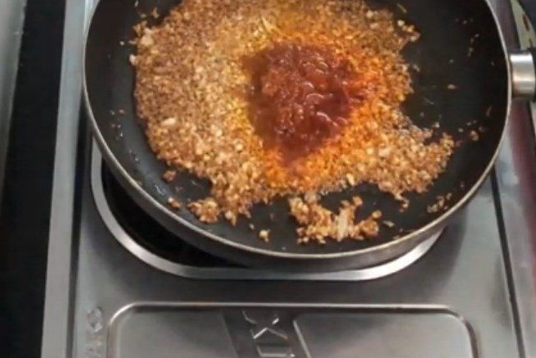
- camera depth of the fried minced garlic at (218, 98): 1075 mm
